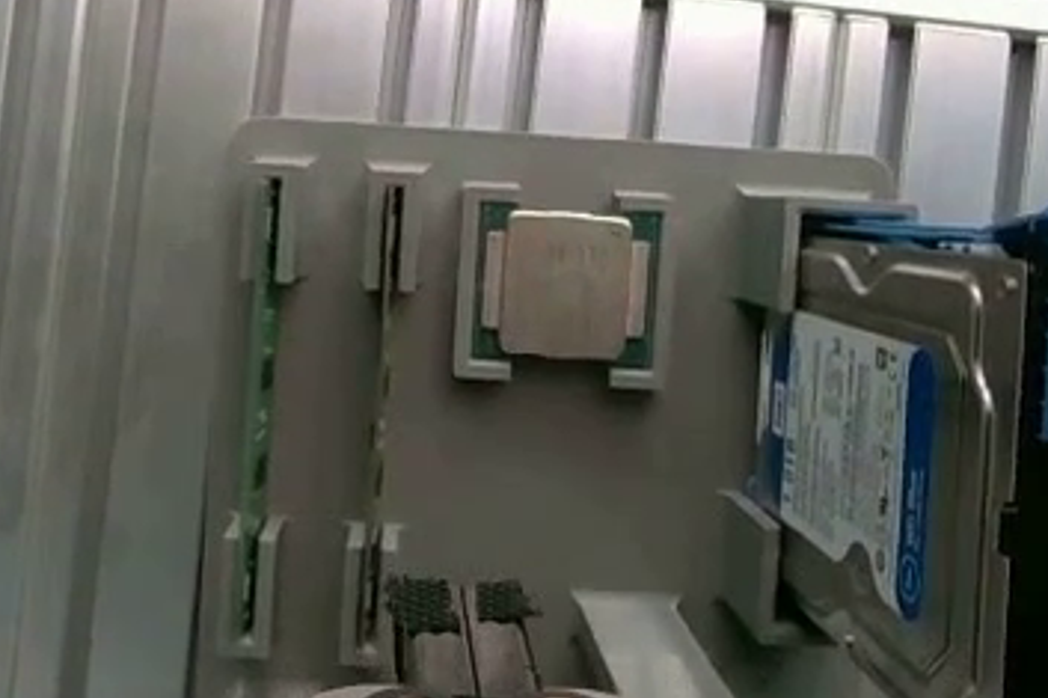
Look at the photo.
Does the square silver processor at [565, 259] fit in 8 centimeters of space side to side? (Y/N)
Y
